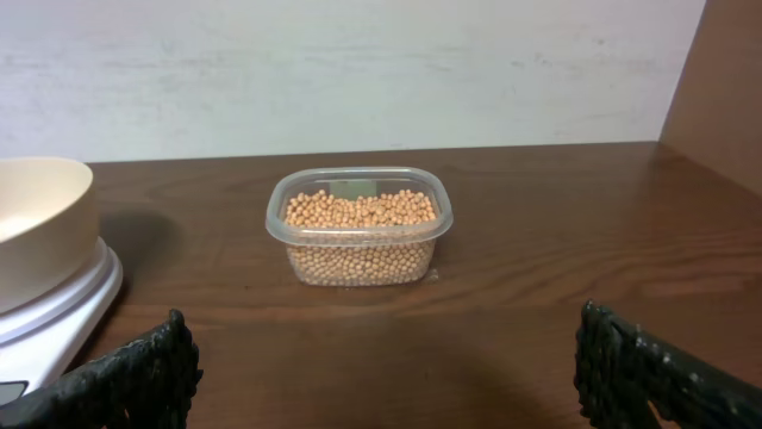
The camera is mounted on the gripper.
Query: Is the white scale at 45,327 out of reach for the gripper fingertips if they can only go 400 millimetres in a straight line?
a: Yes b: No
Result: b
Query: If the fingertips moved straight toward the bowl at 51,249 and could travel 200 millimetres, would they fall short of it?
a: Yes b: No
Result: a
